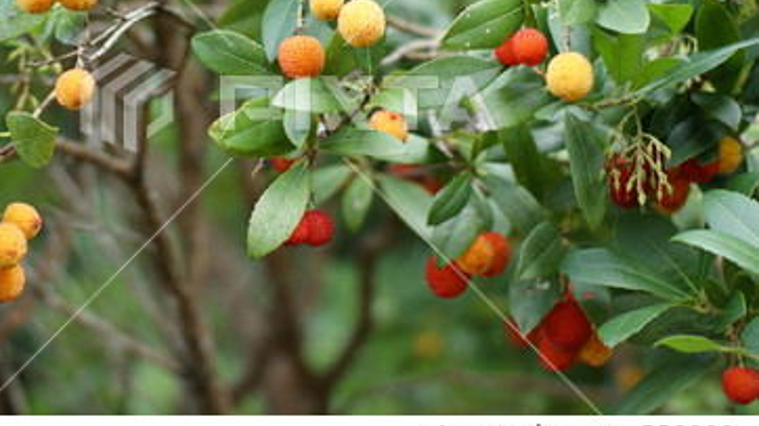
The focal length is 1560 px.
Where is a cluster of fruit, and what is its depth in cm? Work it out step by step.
Location: (674, 181)
Edge pixels: (609, 192), (741, 160)
Size in the image = sqrt((741 - 609)^2 + (192 - 160)^2) = 136 px
Physical size ≈ 5.1 cm
Depth = focal length * physical size / size in the image = 1560 * 5.1 / 136 = 58.5 cm
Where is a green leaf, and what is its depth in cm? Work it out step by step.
Location: (619, 273)
Edge pixels: (567, 257), (686, 294)
Size in the image = sqrt((686 - 567)^2 + (294 - 257)^2) = 125 px
Physical size ≈ 4.7 cm
Depth = focal length * physical size / size in the image = 1560 * 4.7 / 125 = 58.7 cm
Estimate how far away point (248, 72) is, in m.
0.573
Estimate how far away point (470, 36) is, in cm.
55.5
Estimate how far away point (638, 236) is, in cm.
59.8
